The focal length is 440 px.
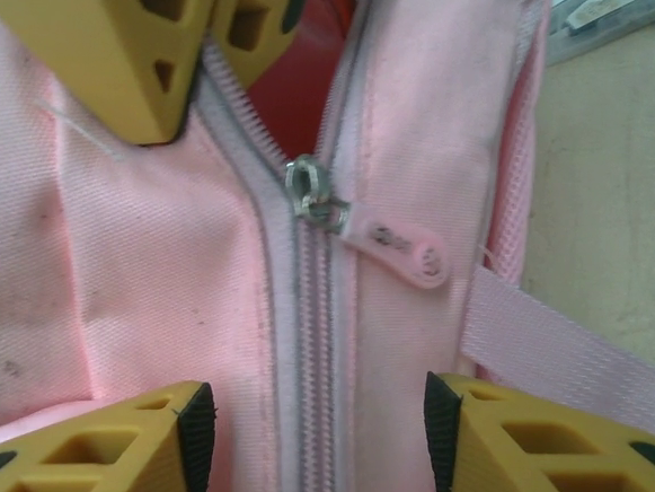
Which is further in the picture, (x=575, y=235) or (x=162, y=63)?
(x=575, y=235)

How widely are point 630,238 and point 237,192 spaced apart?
23.4cm

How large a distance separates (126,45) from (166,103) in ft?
0.04

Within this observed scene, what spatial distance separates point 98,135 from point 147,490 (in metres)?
0.06

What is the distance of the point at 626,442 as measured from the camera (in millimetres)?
64

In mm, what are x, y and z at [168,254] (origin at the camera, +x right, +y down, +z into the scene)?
(-33, 2, 91)

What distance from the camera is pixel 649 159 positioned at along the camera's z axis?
0.25 m

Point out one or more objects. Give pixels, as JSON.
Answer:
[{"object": "metal slider", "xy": [315, 195]}]

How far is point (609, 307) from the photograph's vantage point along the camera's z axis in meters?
0.23

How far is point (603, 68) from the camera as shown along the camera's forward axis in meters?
0.29

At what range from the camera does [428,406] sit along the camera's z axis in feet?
0.31

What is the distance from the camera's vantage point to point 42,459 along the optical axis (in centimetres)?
6.1

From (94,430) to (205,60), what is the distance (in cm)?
6.7

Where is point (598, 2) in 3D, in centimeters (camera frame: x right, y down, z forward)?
(18.1, -16.2, 29.5)

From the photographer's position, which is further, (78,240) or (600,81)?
(600,81)

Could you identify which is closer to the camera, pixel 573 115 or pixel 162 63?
pixel 162 63

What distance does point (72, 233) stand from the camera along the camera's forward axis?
0.09m

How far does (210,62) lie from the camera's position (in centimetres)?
8.1
